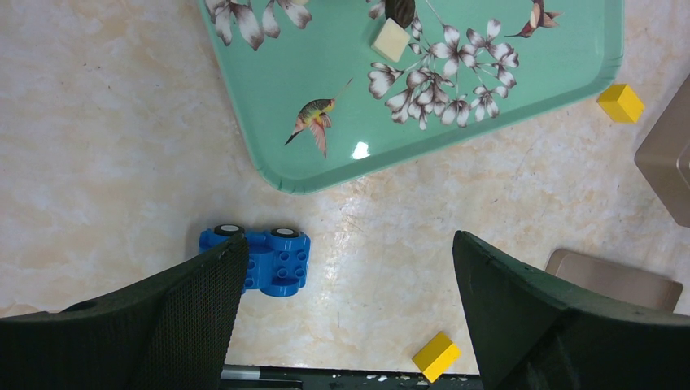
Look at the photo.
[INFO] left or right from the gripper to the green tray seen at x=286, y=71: left
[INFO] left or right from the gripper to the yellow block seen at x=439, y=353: right
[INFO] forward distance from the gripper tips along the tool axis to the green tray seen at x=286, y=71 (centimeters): 19.0
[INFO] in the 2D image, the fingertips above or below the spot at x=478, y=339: above
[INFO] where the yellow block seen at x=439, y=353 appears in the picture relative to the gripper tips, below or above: below
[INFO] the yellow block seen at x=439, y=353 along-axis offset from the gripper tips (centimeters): 4.2
